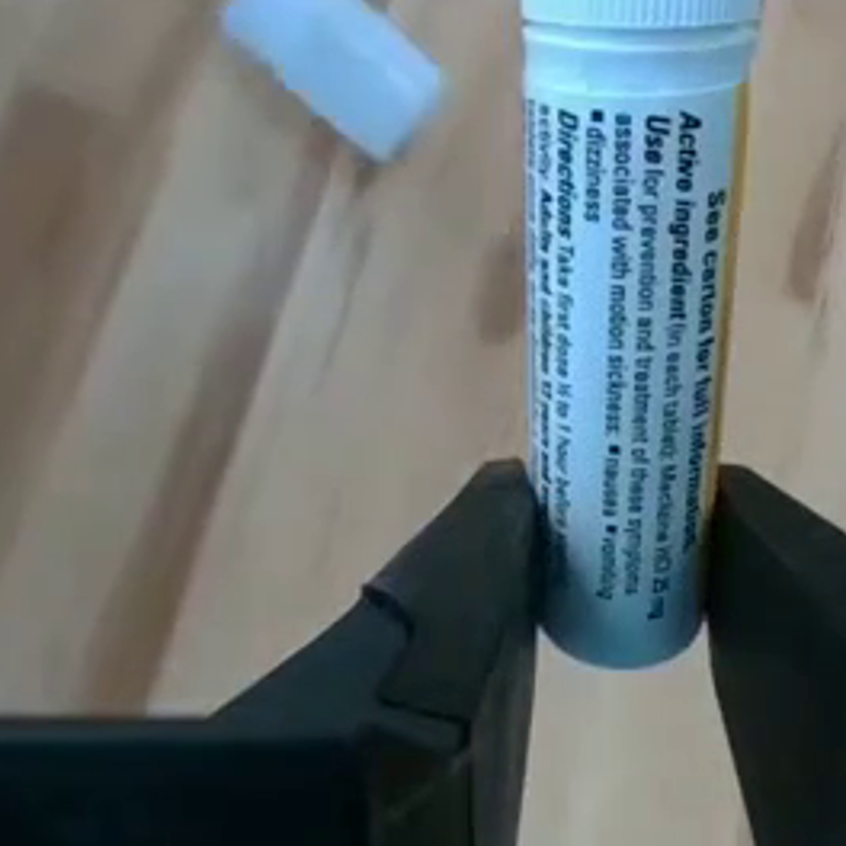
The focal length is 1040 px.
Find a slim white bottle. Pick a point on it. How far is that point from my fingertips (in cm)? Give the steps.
Where the fingertips would meet: at (638, 517), depth ≈ 11.0 cm
Slim white bottle: at (626, 232), depth ≈ 8.5 cm
Forward = object depth − fingertip depth = 8.5 − 11.0 = -2.5 cm
Right of the fingertips ≈ -0.3 cm
Down from the fingertips ≈ -2.7 cm
Distance = √(forward² + right² + down²) = √((-2.5)² + (-0.3)² + (-2.7)²) = 3.7 cm
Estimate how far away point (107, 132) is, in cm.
29.1
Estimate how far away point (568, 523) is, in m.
0.097
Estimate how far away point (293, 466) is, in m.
0.294
